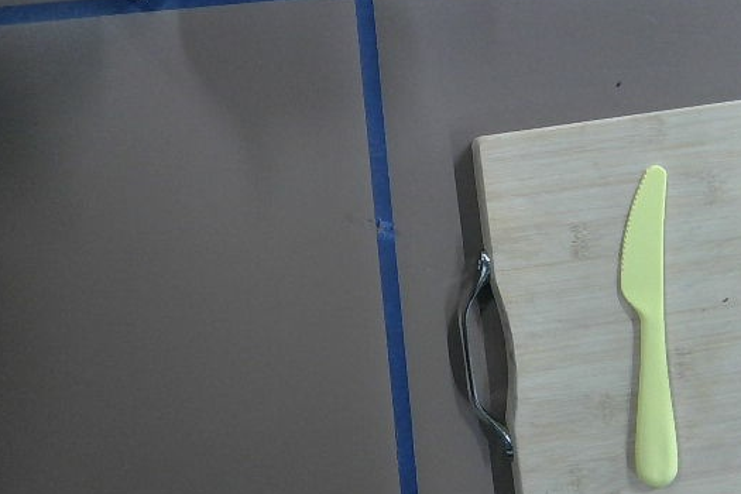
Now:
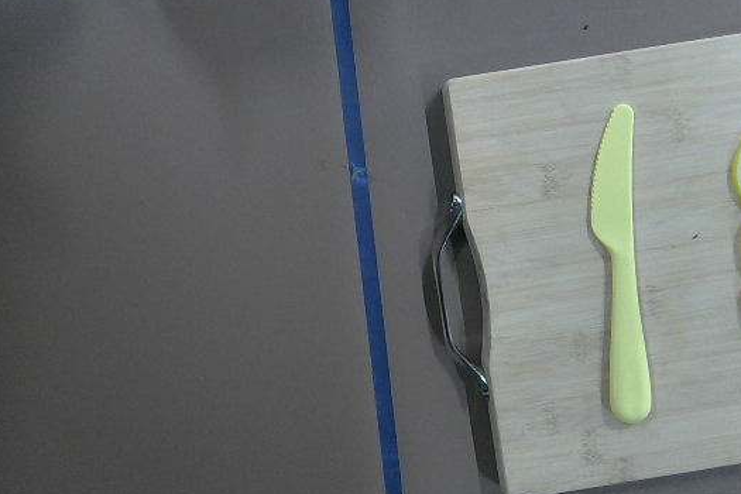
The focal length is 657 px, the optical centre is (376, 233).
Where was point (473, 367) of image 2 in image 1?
[498, 426]
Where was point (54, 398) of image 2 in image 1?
[73, 450]
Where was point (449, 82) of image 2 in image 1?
[479, 139]
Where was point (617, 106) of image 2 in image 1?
[650, 167]
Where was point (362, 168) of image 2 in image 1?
[388, 223]
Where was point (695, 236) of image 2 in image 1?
[725, 299]
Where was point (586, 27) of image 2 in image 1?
[619, 84]
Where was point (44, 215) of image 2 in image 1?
[66, 265]
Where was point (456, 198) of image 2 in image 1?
[484, 256]
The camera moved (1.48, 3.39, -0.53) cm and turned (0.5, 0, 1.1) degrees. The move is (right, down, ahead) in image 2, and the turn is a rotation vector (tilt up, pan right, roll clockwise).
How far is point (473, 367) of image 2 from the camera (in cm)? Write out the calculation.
Same point in image 1: (498, 426)
Lens distortion: small
Without the rotation = (498, 426) rotated by (-0.5, 0, -1.1) degrees = (502, 430)
Parallax in y = 430 - 367 = 63 px
Pixels from centre = 430 - 233 = 197 px
Depth = (focal length * move down - pixels from centre * move ahead) / parallax = (657 * 3.39 - 197 * (-0.53)) / 63 = (2227.23 - (-104.41)) / 63 = 2331.64 / 63 = 37.0 cm
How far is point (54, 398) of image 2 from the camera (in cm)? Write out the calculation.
Same point in image 1: (73, 450)
Lens distortion: small
Without the rotation = (73, 450) rotated by (-0.5, 0, -1.1) degrees = (76, 462)
Parallax in y = 462 - 398 = 64 px
Pixels from centre = 462 - 233 = 229 px
Depth = (focal length * move down - pixels from centre * move ahead) / parallax = (657 * 3.39 - 229 * (-0.53)) / 64 = (2227.23 - (-121.37)) / 64 = 2348.6 / 64 = 36.7 cm
